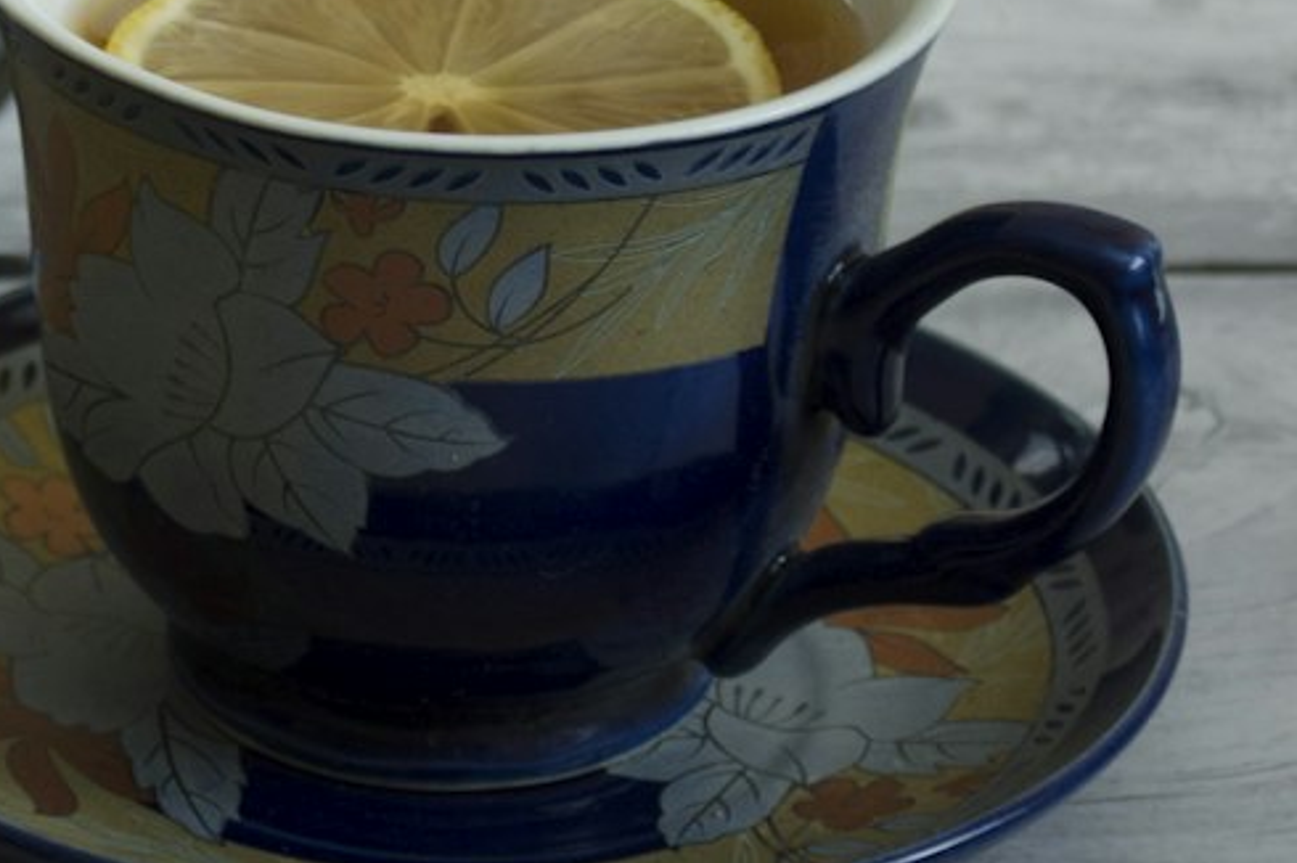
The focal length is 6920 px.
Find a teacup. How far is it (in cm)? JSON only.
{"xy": [498, 305], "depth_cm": 61.2}
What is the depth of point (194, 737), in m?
0.649
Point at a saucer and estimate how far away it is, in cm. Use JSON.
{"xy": [276, 853], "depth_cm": 62.9}
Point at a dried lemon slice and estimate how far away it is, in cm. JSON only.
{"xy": [456, 38], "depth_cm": 65.2}
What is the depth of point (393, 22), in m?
0.654
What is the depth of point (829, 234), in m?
0.627
